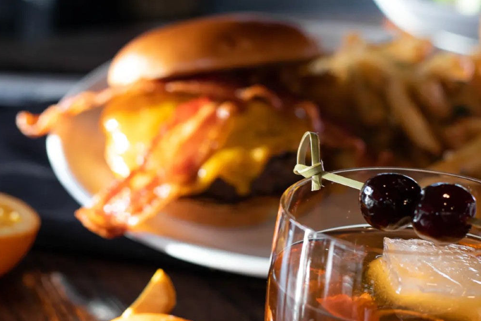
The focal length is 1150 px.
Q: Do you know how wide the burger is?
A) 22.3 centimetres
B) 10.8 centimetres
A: B)
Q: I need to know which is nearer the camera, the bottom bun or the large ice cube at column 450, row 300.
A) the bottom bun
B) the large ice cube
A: B)
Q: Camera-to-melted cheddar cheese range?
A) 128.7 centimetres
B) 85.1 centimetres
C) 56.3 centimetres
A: C)
